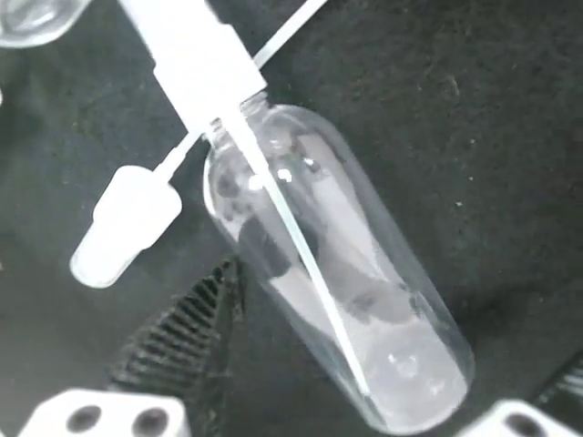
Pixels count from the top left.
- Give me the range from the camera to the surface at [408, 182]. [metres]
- 0.130 metres
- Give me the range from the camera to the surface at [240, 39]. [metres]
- 0.117 metres
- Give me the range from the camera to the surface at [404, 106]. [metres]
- 0.119 metres
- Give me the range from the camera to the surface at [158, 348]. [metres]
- 0.091 metres
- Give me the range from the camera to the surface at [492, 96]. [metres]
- 0.115 metres
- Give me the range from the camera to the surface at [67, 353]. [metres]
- 0.189 metres
